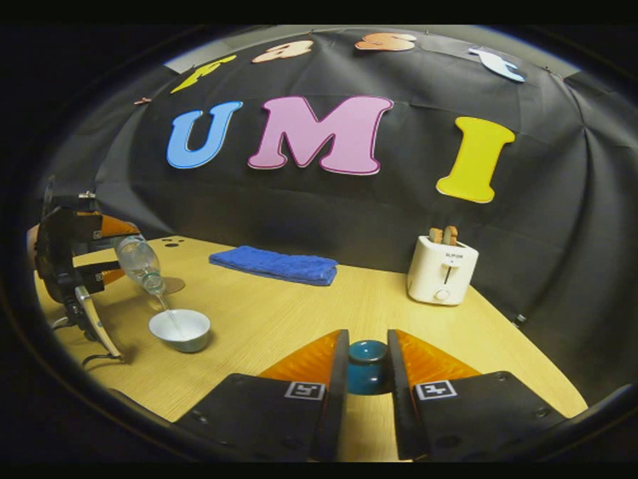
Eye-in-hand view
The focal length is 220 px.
measured distance the spot at 349,220 to the wooden table at 308,322 ... 0.342 m
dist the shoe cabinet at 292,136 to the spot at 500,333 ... not found
measured depth of the spot at 359,152 ... 0.501 m
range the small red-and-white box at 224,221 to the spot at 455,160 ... can't see any small red-and-white box
real distance the spot at 544,280 to the folded blue towel at 273,266 ... 0.894 m
distance the spot at 320,284 to the spot at 531,226 ... 0.650 m
distance camera to the white toaster ... 0.363 m
